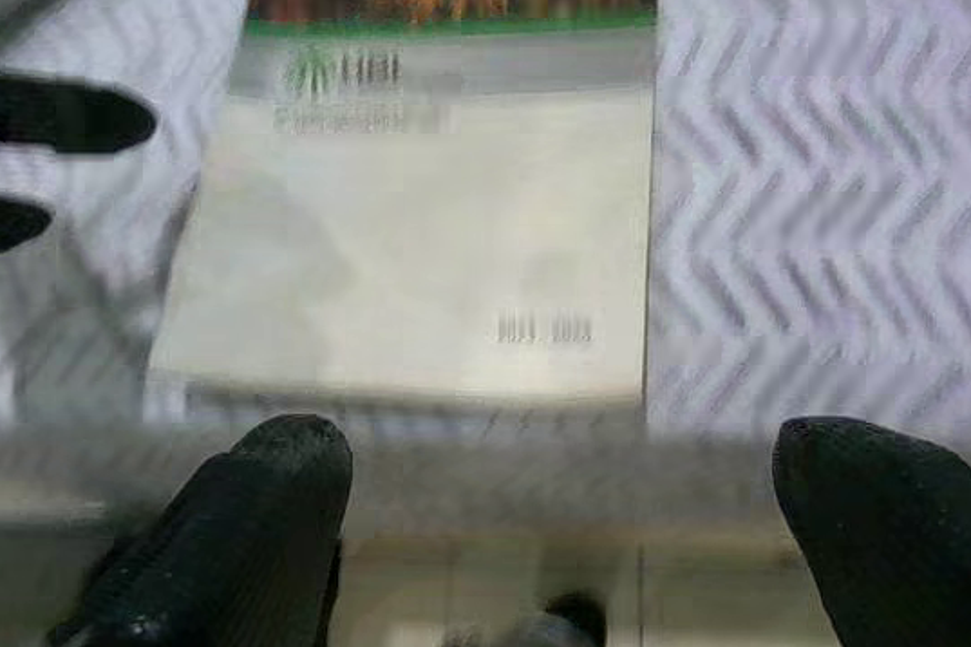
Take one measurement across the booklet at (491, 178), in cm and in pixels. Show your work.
Physical span ~ 18.9 cm
Edges: (205, 168), (648, 185)
Span in pixels = sqrt((648 - 205)**2 + (185 - 168)**2) = 443 px
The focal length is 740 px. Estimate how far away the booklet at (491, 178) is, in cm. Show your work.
Distance from the camera = focal length * physical span / span in pixels = 740 * 18.9 / 443 = 31.6 cm
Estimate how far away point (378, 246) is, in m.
0.294
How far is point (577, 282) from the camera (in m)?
0.278
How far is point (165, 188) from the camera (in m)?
0.316
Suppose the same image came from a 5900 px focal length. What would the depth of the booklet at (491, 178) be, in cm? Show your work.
Distance from the camera = focal length * physical span / span in pixels = 5900 * 18.9 / 443 = 251.7 cm
